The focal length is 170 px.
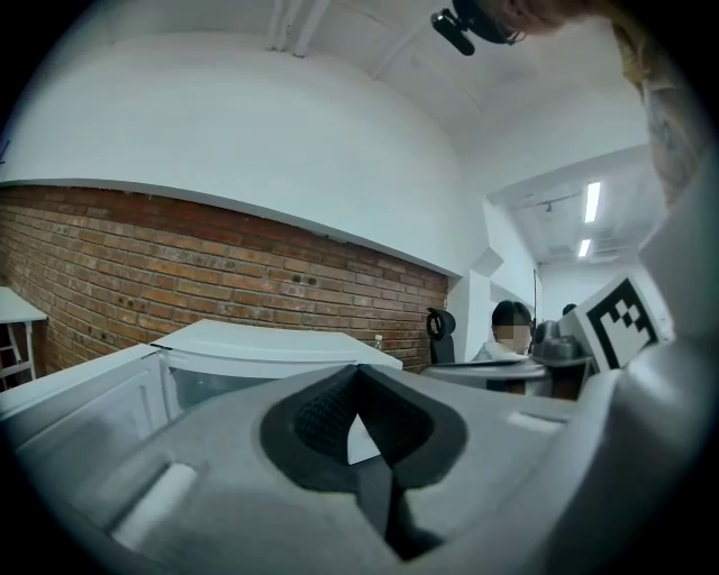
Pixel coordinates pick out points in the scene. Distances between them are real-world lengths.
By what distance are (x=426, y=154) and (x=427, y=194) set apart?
0.44 meters

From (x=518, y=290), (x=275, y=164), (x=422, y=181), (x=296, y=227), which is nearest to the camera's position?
(x=275, y=164)

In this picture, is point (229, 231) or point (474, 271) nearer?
point (229, 231)

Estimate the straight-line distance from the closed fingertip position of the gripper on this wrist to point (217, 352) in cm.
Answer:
25.1

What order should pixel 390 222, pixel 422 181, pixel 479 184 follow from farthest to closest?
pixel 479 184 → pixel 422 181 → pixel 390 222

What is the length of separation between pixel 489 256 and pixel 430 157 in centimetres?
92.6

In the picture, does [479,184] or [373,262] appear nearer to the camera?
[373,262]

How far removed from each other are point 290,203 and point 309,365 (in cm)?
60.4

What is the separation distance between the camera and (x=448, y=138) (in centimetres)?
143.1

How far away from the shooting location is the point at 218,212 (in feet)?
1.88

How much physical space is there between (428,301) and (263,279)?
1.04 metres

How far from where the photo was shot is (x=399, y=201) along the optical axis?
0.91 m

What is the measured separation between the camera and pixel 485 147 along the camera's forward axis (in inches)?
47.53

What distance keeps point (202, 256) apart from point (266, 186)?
0.39 m

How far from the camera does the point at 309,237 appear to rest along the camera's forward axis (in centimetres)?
77.3

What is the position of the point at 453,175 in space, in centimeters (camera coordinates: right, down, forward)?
(87.2, -102.8, 130.7)

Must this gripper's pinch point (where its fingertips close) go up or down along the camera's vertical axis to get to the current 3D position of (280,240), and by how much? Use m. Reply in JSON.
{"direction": "up", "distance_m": 0.253}

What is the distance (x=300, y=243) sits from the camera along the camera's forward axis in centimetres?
75.2

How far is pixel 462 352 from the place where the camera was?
1.04 meters

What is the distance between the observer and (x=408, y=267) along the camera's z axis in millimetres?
1074

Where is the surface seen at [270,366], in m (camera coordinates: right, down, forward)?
(-0.143, 0.130, 0.237)

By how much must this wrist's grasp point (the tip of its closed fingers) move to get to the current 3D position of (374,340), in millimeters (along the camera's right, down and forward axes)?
(74, 260, 813)

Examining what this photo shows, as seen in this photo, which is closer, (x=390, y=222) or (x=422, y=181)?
(x=390, y=222)

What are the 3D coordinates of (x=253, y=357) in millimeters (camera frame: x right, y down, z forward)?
(-167, 114, 228)

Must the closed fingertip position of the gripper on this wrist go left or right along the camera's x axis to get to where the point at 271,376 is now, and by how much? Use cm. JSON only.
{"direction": "left", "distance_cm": 15.1}

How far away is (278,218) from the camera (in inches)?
25.26

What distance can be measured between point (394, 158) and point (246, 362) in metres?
1.23
